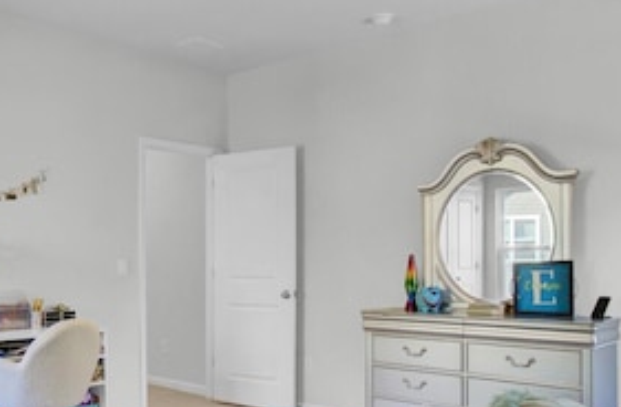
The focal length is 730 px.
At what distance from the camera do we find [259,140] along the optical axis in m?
5.72

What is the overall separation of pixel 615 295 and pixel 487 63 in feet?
5.03

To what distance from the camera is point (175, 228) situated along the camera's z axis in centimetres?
653

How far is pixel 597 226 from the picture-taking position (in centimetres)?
429

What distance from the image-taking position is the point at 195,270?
20.7 ft

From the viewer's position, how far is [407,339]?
165 inches

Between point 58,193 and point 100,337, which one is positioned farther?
point 58,193

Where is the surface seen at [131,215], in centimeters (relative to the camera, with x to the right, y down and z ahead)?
(-127, 9, 505)

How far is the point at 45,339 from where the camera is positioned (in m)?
3.46

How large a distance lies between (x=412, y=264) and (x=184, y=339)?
2526 millimetres

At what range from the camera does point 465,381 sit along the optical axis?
3.99 meters

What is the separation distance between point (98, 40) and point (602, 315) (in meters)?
3.48

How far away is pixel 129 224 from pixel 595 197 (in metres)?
2.90

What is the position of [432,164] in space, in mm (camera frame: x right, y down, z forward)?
(751, -243, 4921)

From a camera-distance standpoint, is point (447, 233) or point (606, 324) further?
point (447, 233)

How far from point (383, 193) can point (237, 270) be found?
1.32m

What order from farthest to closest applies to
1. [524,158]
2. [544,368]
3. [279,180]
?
[279,180], [524,158], [544,368]

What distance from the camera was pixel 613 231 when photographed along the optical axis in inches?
167

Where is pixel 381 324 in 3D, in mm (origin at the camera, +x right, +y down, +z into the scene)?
(381, 690, 4269)

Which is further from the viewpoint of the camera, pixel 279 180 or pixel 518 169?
pixel 279 180

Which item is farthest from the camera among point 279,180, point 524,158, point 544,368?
point 279,180

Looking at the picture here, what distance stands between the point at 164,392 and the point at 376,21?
348 centimetres

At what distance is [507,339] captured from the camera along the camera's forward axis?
388 centimetres
